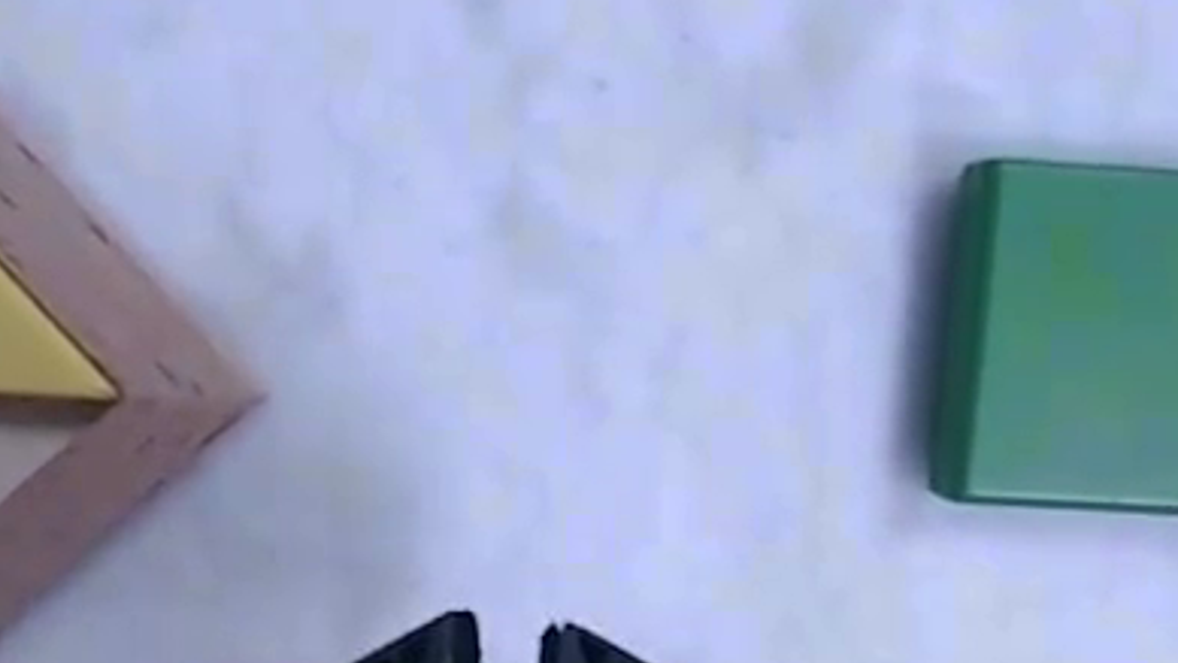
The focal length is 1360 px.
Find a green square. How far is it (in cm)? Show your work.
Pixel: (1131, 334)
Opposite edges: (1110, 508), (1137, 167)
Apparent size = sqrt((1137 - 1110)^2 + (508 - 167)^2) = 342 px
Physical size ≈ 3.4 cm
Depth = focal length * physical size / apparent size = 1360 * 3.4 / 342 = 13.5 cm
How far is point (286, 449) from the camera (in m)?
0.146
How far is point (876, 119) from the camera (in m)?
0.144
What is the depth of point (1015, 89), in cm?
14.4
